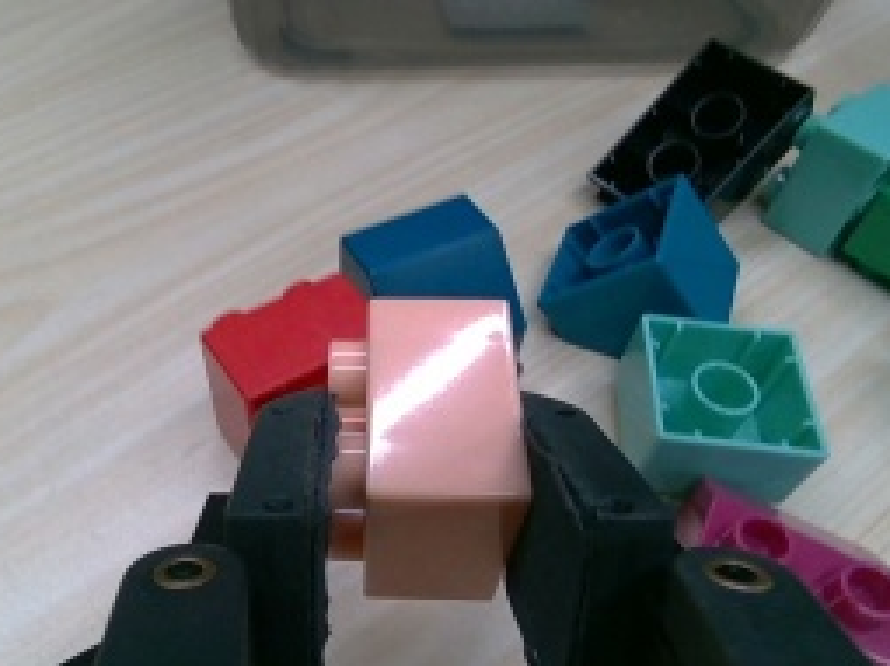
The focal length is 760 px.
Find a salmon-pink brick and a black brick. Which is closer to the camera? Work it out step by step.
Salmon-pink brick: pixel (445, 434), depth: about 9.3 cm
Black brick: pixel (703, 123), depth: about 20.4 cm
Depths: 9.3 < 20.4
Answer: salmon-pink brick
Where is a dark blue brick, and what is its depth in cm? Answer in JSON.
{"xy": [434, 256], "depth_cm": 15.7}
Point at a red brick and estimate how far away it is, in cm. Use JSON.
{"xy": [260, 357], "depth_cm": 14.0}
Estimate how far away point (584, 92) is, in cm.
24.8
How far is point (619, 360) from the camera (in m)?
0.182
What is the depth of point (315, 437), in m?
0.091
